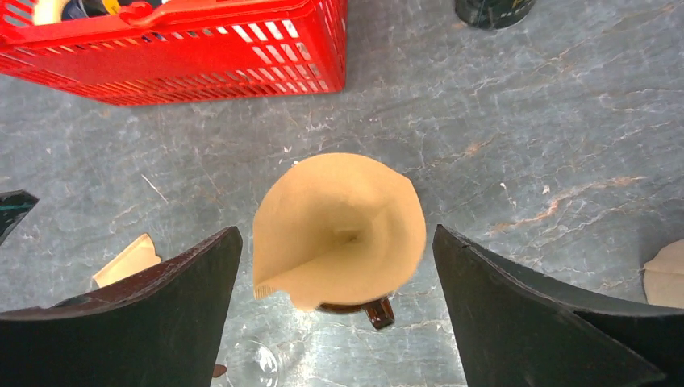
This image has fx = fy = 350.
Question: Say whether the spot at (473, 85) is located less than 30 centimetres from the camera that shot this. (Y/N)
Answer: N

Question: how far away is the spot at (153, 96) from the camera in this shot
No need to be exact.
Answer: 50 centimetres

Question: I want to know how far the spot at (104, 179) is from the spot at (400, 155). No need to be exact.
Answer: 47 centimetres

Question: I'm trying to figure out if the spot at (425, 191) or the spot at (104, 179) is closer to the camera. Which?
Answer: The spot at (425, 191)

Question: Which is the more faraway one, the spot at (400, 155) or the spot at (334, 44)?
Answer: The spot at (400, 155)

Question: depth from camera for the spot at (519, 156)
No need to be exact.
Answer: 42 centimetres

